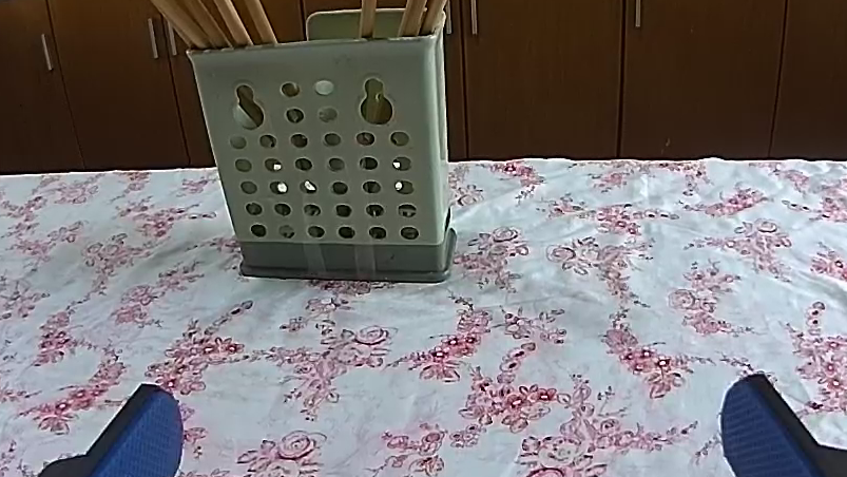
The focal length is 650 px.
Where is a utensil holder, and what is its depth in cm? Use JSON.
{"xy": [328, 135], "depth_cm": 33.2}
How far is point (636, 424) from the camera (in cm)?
26.1
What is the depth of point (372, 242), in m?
0.361
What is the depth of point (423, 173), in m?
0.336
